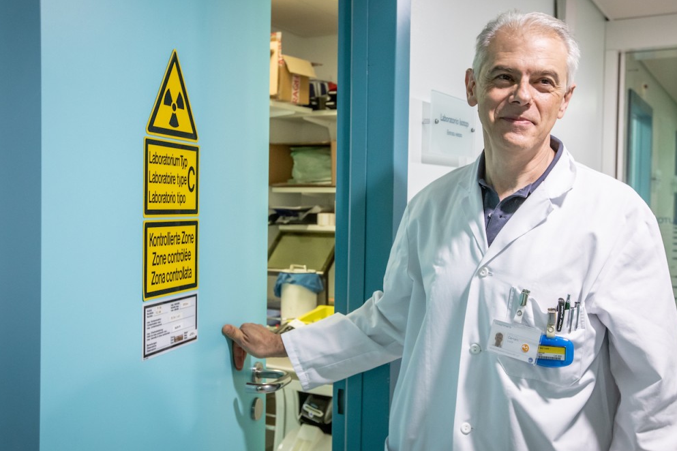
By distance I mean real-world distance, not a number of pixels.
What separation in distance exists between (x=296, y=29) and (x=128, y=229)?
3.30 metres

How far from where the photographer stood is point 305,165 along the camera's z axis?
3.49 metres

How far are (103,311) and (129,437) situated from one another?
24cm

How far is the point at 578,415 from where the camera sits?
1164 mm

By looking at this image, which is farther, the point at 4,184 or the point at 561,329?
the point at 561,329

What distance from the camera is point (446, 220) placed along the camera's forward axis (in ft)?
4.39

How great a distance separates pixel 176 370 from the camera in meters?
1.20

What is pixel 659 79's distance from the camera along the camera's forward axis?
3.37m

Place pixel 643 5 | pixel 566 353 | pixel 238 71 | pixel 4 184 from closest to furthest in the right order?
pixel 4 184, pixel 566 353, pixel 238 71, pixel 643 5

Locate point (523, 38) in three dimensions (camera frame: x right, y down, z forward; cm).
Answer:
(38, -38, 120)

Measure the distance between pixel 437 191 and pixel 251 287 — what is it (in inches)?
19.8

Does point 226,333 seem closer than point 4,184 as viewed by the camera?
No

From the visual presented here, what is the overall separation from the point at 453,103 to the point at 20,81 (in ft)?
3.70

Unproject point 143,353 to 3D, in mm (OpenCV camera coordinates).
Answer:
(-344, 228, 1093)

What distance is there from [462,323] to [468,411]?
0.17 meters

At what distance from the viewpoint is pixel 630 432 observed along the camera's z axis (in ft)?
3.72

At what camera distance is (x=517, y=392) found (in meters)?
1.14

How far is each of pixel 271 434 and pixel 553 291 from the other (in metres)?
2.73

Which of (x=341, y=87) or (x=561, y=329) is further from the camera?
(x=341, y=87)

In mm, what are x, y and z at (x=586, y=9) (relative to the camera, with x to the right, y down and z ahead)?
(1251, -1088, 2954)

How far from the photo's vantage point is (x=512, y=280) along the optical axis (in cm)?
118

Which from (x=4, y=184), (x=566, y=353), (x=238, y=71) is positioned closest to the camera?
(x=4, y=184)

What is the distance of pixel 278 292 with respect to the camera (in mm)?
3122
